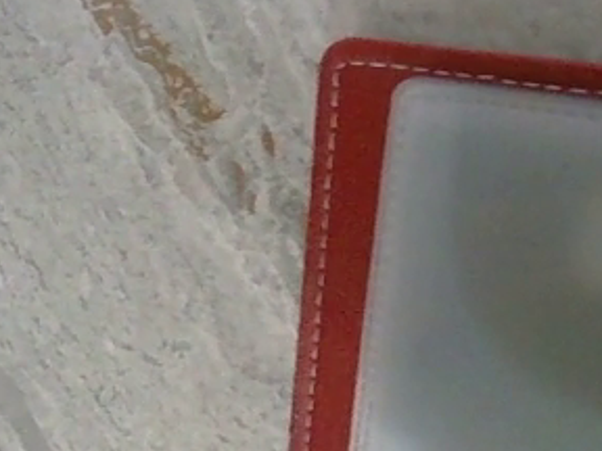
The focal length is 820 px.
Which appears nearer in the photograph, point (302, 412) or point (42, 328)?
point (302, 412)

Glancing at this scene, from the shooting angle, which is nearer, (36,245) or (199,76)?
(199,76)

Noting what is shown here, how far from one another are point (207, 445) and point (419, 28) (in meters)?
0.085

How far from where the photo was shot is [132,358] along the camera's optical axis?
16.0 centimetres

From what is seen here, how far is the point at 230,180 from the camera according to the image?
138 millimetres

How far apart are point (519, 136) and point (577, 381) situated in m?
0.029

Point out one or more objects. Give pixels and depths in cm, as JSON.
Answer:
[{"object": "holder", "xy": [314, 393], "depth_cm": 12.6}]

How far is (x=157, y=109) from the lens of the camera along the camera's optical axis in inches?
5.71

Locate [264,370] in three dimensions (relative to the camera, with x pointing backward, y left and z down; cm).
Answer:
(-14.0, 0.6, 2.5)

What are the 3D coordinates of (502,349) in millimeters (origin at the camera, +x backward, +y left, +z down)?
(-102, -25, 15)

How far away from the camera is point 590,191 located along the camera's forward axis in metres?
0.092

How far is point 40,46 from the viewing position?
161 millimetres

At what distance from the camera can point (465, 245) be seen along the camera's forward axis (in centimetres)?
10.3

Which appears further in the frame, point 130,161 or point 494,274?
point 130,161

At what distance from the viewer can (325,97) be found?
115 millimetres

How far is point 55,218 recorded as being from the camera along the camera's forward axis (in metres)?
0.168

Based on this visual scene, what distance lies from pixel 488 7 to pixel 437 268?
34 millimetres

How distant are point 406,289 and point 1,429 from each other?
12.9 centimetres
